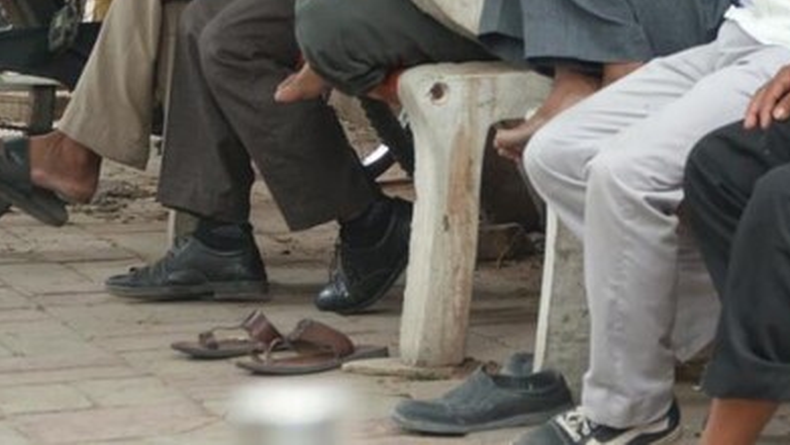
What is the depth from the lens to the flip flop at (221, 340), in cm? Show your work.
Opposite edges: (186, 358), (274, 324)
Real size across the line of sight ≈ 19.3 cm
Size in pixels = sqrt((274 - 186)^2 + (358 - 324)^2) = 94 px
Focal length ≈ 5290 px
Distance = focal length * real size / size in pixels = 5290 * 19.3 / 94 = 1086.1 cm
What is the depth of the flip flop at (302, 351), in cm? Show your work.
Opposite edges: (236, 361), (386, 350)
Real size across the line of sight ≈ 30.4 cm
Size in pixels = sqrt((386 - 236)^2 + (361 - 350)^2) = 150 px
Distance = focal length * real size / size in pixels = 5290 * 30.4 / 150 = 1072.1 cm
